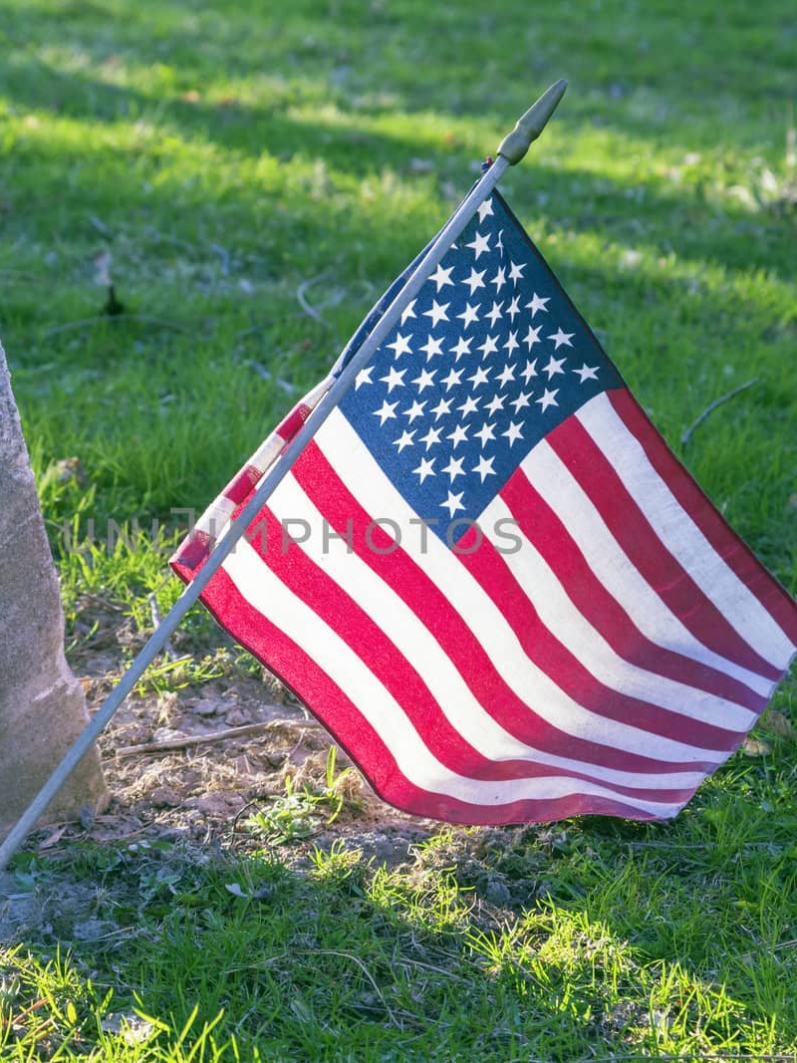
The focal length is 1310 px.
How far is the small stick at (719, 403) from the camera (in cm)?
498.2
